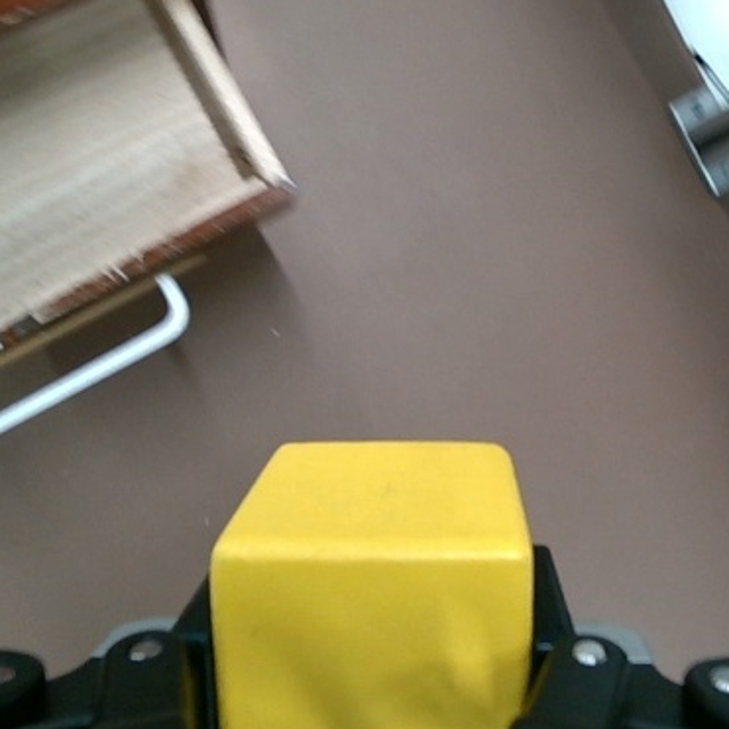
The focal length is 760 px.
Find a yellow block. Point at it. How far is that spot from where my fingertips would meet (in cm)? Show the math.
Where the fingertips would meet: pixel (393, 586), depth: about 16.4 cm
Yellow block: pixel (374, 562), depth: about 12.4 cm
Ahead = object depth - fingertip depth = 12.4 - 16.4 = -4.0 cm
Right of the fingertips: about 0.0 cm
Down from the fingertips: about -1.8 cm
Straight-line distance = sqrt(ahead^2 + right^2 + down^2) = sqrt((-4.0)^2 + 0.0^2 + (-1.8)^2) = 4.4 cm
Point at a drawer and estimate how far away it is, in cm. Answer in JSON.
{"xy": [20, 177], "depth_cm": 42.4}
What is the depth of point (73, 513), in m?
0.53
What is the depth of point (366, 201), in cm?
58.2
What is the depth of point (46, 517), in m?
0.53
